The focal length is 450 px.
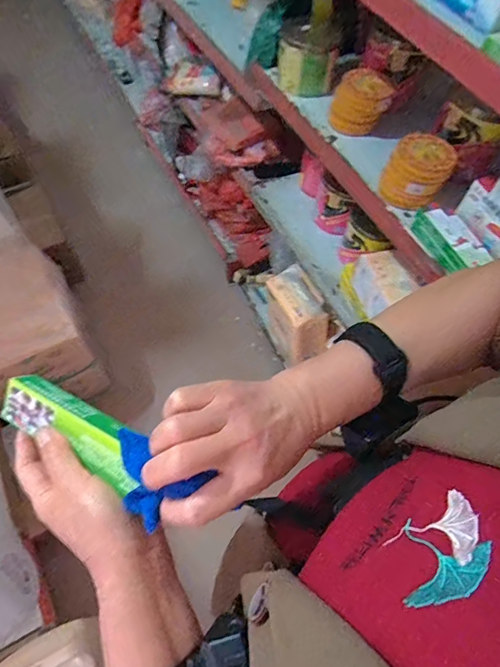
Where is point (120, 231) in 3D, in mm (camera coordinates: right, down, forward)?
(-544, -428, 1898)

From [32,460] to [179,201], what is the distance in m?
1.72

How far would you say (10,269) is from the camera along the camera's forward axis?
1038mm

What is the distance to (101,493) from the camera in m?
0.32

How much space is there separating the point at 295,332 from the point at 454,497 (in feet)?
3.43

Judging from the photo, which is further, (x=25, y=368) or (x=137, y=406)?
(x=137, y=406)

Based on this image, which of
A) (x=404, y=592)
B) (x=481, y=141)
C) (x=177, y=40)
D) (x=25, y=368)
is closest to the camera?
(x=404, y=592)

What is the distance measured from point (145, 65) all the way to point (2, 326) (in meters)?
1.25

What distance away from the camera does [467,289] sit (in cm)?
36.1

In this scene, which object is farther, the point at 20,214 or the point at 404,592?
the point at 20,214

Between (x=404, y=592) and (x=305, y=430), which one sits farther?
(x=305, y=430)

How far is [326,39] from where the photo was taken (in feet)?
3.45

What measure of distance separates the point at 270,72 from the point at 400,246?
1.726ft

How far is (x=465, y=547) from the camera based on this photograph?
0.24m

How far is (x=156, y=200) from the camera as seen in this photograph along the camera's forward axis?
1947 millimetres

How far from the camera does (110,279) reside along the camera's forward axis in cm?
173.8

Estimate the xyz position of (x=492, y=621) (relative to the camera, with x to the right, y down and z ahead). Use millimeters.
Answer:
(112, 132, 201)

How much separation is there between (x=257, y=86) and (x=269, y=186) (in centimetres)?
29.4

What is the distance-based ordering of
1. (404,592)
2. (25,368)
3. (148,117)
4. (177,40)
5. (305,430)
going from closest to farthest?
(404,592)
(305,430)
(25,368)
(177,40)
(148,117)

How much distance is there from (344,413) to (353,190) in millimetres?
637

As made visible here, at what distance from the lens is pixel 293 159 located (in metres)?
1.37

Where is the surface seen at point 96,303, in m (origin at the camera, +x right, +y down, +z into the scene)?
(-0.552, -0.107, 1.616)

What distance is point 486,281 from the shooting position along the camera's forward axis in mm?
352
